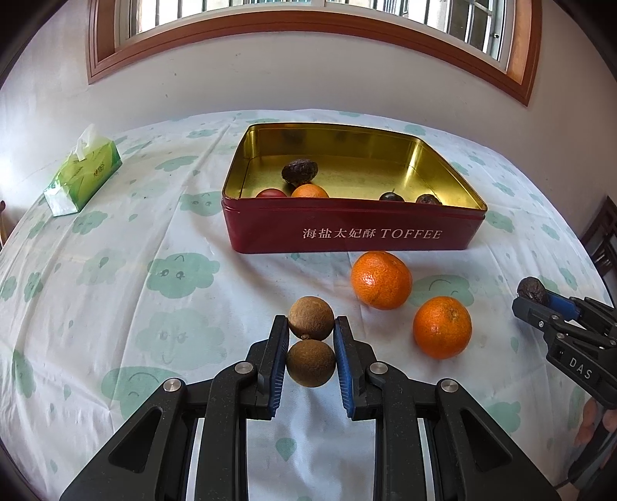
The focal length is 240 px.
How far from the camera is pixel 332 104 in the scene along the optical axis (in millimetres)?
558

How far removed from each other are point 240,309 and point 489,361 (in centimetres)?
19.2

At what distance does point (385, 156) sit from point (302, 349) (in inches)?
11.90

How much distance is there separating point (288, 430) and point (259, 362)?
0.060 m

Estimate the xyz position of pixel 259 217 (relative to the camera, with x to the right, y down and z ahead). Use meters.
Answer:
(-0.035, -0.030, 0.161)

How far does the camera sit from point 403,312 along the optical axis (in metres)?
0.160

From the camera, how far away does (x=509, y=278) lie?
0.611 feet

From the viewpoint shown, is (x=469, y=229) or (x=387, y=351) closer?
(x=387, y=351)

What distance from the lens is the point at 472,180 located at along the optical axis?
1.073ft

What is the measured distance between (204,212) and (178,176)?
0.104 m

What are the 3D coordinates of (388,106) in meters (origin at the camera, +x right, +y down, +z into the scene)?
(0.228, -0.449, 0.556)

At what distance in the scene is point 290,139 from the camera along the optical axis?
0.281 meters

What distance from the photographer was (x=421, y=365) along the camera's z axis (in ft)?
0.437

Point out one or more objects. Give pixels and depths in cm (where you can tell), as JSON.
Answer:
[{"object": "red fruit", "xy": [271, 193]}, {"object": "red toffee tin", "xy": [347, 231], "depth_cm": 17.7}, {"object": "green tissue pack", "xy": [83, 174]}]

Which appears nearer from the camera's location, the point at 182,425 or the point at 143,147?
the point at 182,425

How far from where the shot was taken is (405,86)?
1.655 feet

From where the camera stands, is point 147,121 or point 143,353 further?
point 147,121

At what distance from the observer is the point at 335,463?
93mm
